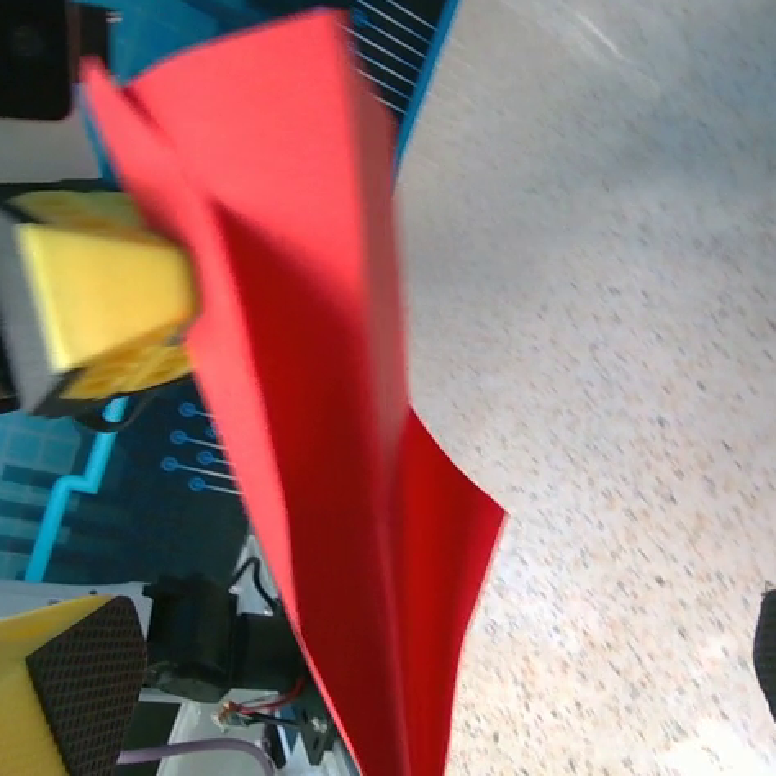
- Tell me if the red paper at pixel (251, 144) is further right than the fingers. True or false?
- False.
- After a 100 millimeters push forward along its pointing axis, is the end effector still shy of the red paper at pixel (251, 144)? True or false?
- False.
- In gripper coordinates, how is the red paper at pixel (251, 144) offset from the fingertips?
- 39 millimeters to the left, 60 millimeters up, 66 millimeters forward.
